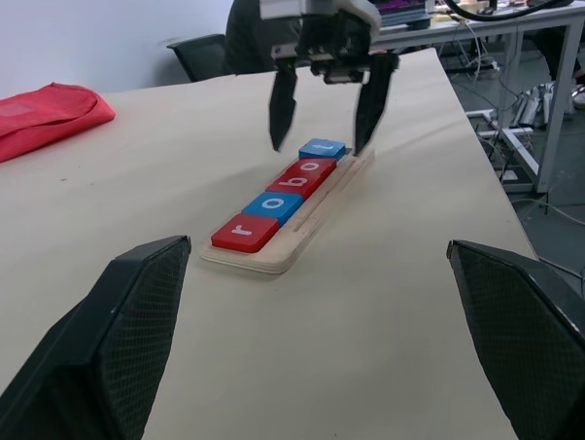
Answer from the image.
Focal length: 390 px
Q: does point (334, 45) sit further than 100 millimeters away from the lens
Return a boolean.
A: True
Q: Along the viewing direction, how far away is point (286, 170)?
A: 288 millimeters
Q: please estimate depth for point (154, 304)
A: 75 millimeters
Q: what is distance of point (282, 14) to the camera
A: 233 millimeters
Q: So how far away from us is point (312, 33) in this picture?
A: 262 millimeters
